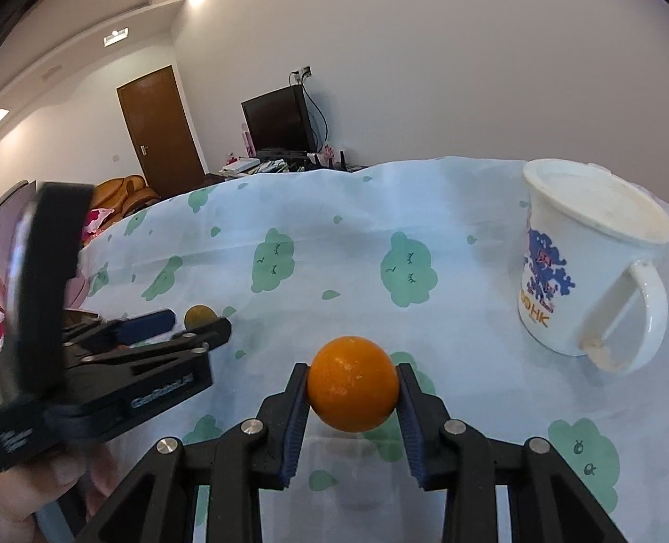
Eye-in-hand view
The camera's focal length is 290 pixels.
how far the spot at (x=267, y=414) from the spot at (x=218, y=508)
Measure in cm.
around 4.2 cm
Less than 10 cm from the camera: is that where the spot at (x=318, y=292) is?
nope
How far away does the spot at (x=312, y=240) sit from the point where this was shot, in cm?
around 25.9 cm
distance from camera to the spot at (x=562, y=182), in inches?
around 4.6 in
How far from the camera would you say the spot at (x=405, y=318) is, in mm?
around 184 mm
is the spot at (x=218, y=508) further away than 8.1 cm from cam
nope
